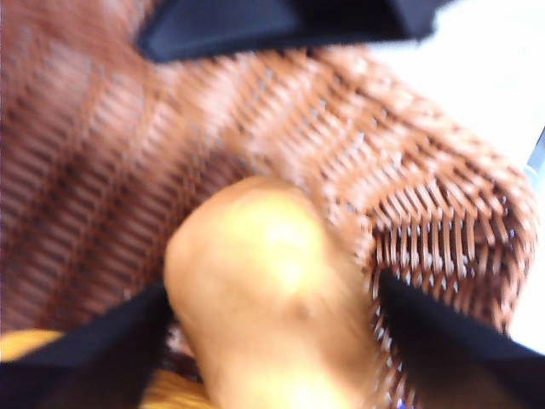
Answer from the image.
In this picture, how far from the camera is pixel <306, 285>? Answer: 0.096 metres
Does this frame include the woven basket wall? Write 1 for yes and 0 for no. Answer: 1
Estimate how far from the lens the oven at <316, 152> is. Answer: not in view
